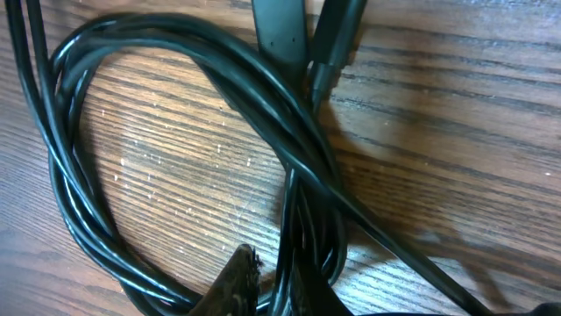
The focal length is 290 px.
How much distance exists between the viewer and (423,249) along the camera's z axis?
8.9cm

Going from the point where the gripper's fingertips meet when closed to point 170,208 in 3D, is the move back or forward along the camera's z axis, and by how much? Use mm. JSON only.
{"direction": "forward", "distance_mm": 31}

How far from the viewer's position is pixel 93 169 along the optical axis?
138 millimetres

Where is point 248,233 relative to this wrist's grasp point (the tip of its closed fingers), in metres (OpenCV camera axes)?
(-0.012, -0.004, 0.019)

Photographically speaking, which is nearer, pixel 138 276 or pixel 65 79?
pixel 65 79

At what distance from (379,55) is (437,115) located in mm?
22

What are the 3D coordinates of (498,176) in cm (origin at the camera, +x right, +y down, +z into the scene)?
(5.9, 0.5, 7.6)

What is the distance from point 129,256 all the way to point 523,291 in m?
0.160

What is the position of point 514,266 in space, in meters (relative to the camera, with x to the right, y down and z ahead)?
(0.068, 0.032, 0.081)

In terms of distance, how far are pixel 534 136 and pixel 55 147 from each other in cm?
17.4

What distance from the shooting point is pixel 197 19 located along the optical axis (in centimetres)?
9.1

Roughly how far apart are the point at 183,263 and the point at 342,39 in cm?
11.9

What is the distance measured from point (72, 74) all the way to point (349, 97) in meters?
0.110

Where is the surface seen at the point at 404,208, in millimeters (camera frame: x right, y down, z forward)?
(39, 16, 88)

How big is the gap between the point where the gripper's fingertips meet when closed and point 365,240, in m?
0.030

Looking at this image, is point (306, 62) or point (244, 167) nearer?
point (306, 62)

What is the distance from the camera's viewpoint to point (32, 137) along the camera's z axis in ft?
0.485

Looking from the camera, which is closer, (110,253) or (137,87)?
(137,87)

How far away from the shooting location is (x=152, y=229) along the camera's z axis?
135 millimetres

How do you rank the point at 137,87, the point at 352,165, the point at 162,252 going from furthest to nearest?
the point at 162,252 → the point at 137,87 → the point at 352,165

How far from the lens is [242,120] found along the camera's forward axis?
9.9 cm

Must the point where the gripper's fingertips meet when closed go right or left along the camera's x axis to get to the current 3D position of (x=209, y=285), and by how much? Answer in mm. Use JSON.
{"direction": "left", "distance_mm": 32}

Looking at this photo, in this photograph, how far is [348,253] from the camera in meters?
0.100

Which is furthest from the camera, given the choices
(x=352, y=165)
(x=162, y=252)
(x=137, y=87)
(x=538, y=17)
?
(x=162, y=252)

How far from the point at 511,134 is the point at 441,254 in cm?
4.1

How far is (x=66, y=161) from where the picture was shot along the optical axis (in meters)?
0.128

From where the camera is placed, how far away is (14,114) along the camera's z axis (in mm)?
148
